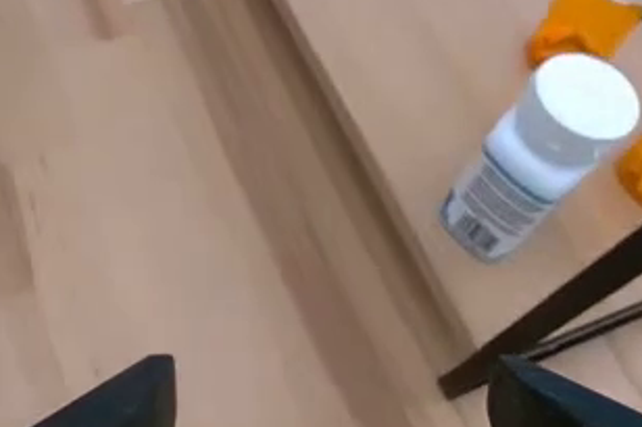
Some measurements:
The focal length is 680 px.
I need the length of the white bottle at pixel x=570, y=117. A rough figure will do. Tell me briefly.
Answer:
Approximately 9 cm.
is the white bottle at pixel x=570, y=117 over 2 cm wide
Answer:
Yes
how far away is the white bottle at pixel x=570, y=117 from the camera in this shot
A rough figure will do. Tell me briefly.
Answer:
Maybe 23 cm.
